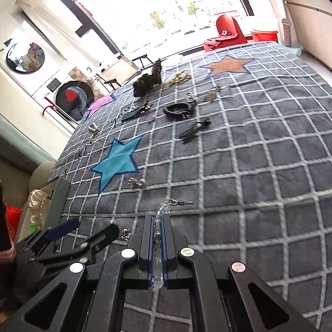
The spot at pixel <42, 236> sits 16 centimeters from the camera.
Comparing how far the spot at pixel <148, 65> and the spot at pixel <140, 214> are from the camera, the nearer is the spot at pixel <140, 214>.
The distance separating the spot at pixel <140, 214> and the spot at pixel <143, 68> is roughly 186 centimeters.
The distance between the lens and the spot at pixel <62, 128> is 120 centimeters.
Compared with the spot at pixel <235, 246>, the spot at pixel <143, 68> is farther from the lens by 150 centimeters.
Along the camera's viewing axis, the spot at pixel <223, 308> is 4 centimeters out.
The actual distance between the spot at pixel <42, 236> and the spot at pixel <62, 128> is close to 133 centimeters.
